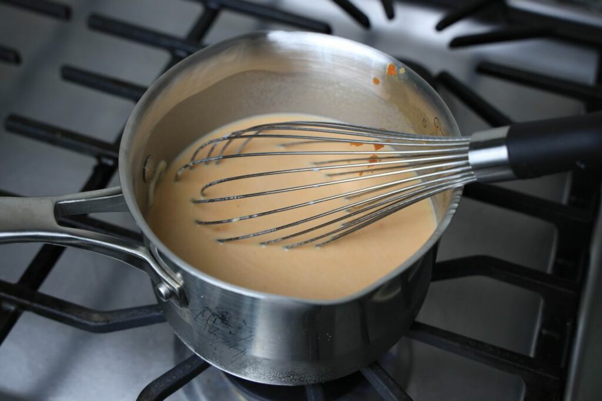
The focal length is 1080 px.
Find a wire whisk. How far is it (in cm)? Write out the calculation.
Position in the image: (367, 199)
Endpoints: (177, 179), (471, 170)
Span in pixels = sqrt((471 - 177)^2 + (179 - 170)^2) = 294 px
Physical span ≈ 14.0 cm
Depth = focal length * physical span / span in pixels = 1080 * 14.0 / 294 = 51.4 cm
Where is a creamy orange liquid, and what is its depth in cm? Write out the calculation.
Position in the image: (274, 259)
Endpoints: (153, 196), (418, 247)
Span in pixels = sqrt((418 - 153)^2 + (247 - 196)^2) = 270 px
Physical span ≈ 13.5 cm
Depth = focal length * physical span / span in pixels = 1080 * 13.5 / 270 = 54.0 cm
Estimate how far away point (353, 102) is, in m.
0.587
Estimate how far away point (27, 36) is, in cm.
64.8
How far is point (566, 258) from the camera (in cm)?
55.5
